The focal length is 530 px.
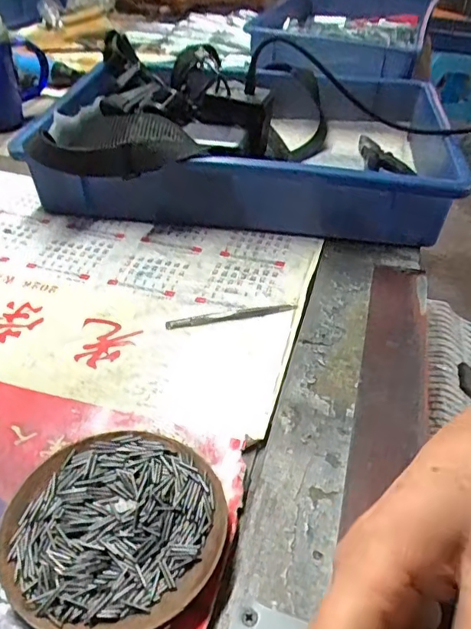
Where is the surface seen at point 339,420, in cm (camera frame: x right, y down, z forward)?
(7.1, 7.2, 35.7)

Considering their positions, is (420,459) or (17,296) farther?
(17,296)

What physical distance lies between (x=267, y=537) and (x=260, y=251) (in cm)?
27.7

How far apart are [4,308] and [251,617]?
0.31 meters

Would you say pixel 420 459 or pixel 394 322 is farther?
pixel 394 322

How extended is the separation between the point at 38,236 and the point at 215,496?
332mm

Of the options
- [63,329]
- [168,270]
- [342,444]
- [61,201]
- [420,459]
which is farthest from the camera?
[61,201]

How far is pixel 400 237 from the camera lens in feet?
1.66

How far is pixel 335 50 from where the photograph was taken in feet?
2.63

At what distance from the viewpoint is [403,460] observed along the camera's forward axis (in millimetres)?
327

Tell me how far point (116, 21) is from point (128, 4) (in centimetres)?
11.3

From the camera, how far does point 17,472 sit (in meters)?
0.32

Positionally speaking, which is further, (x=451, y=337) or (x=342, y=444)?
(x=451, y=337)

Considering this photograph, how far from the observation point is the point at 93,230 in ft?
1.71

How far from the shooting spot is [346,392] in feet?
1.23

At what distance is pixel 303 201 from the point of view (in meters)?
0.49

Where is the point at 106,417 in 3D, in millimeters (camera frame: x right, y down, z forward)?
(-88, 70, 355)

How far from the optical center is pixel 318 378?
0.38 metres

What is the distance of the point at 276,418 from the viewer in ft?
1.18

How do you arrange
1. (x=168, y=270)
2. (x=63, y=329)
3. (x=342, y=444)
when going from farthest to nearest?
1. (x=168, y=270)
2. (x=63, y=329)
3. (x=342, y=444)

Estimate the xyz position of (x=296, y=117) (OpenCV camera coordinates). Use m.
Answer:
(0.082, -0.262, 0.708)

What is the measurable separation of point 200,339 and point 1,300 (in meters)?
0.17

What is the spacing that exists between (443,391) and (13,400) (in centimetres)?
89.8
